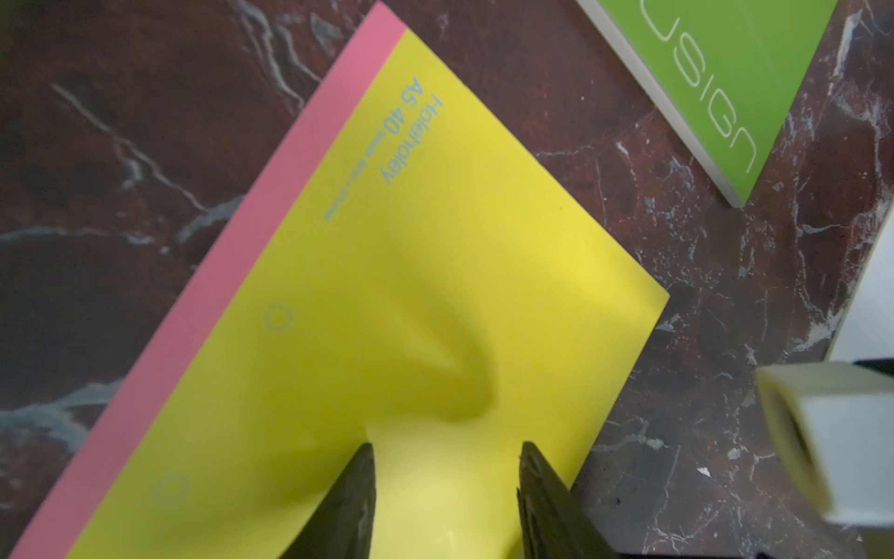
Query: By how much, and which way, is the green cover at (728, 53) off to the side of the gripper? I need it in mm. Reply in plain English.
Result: The off-center distance of the green cover at (728, 53) from the gripper centerline is 125 mm right.
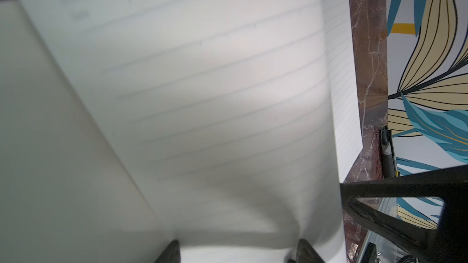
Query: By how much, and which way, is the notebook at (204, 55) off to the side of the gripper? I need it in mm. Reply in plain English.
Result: The off-center distance of the notebook at (204, 55) from the gripper centerline is 10 mm left.
